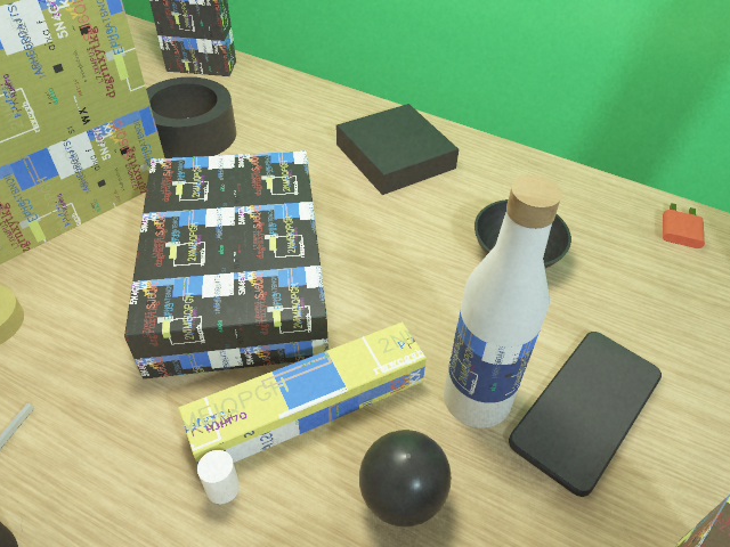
The plug @ (683, 227) and the cylinder @ (218, 476) sit about 544 mm from each other.
The depth gap between point (550, 541) and the farther point (49, 133) is 142 mm.
The range offset of point (232, 272) beyond point (635, 513) is 80 mm.
From the viewpoint of this photo, the cylinder @ (218, 476) is 442 mm away.
The plug @ (683, 227) lies at roughly 663 mm from the camera.
